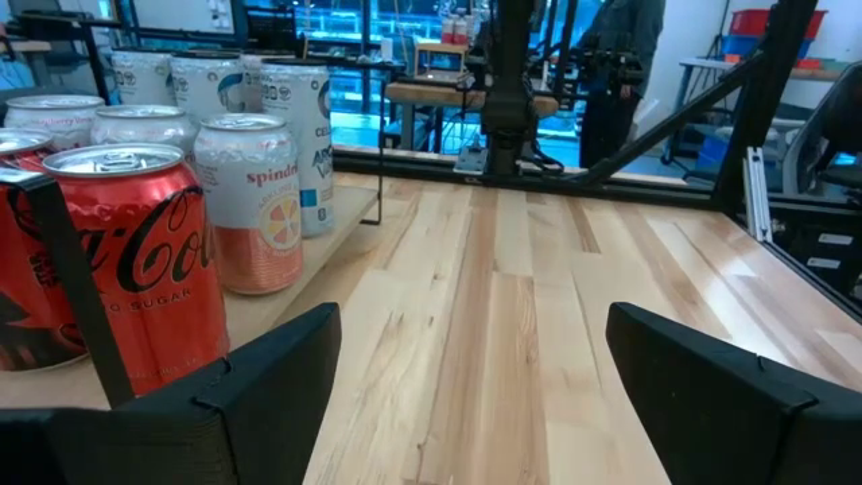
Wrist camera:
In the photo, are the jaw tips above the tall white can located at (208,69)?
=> No.
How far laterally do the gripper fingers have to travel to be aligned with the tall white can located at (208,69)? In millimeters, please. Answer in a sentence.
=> The lateral move that lines the hand up with the tall white can located at (208,69) is 198 millimetres left.
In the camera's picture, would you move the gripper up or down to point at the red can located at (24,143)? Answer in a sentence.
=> Aiming the end effector at the red can located at (24,143) requires, in the camera image, a move up.
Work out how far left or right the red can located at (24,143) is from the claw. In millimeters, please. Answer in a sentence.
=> In the left-right direction, the red can located at (24,143) is displaced from the claw by 207 millimetres left.
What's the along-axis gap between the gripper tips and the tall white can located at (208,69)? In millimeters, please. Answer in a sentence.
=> The approach depth from the fingertips to the tall white can located at (208,69) is about 288 millimetres.
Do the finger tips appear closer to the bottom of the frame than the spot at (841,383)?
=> No.
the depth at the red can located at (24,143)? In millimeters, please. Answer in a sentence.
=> The range from the camera to the red can located at (24,143) is 207 millimetres.
